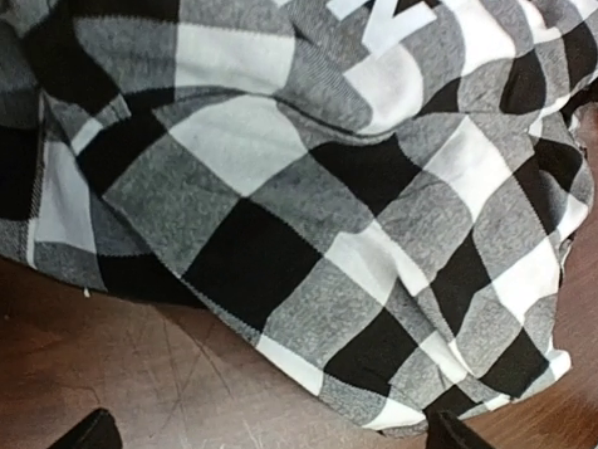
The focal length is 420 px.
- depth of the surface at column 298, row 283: 162 mm
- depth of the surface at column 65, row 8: 95 mm
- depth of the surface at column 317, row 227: 166 mm
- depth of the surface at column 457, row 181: 191 mm
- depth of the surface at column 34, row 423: 145 mm
